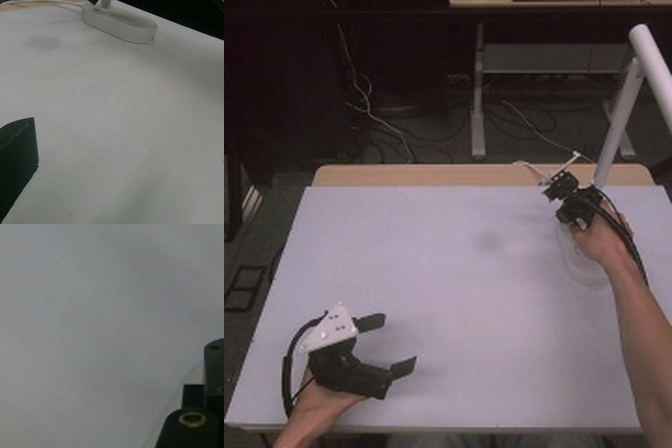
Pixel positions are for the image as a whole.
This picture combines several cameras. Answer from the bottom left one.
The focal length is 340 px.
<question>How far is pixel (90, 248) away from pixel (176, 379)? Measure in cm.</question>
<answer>about 7.2 centimeters</answer>
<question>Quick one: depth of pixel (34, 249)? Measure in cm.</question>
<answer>about 15.9 centimeters</answer>
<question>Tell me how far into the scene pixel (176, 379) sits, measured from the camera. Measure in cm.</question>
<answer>about 15.0 centimeters</answer>
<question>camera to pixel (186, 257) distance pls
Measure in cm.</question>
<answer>about 16.2 centimeters</answer>
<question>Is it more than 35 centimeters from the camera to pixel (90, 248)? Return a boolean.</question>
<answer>false</answer>
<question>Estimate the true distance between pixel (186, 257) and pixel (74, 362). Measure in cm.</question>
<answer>about 7.2 centimeters</answer>
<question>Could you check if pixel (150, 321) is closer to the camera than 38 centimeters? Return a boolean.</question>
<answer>true</answer>
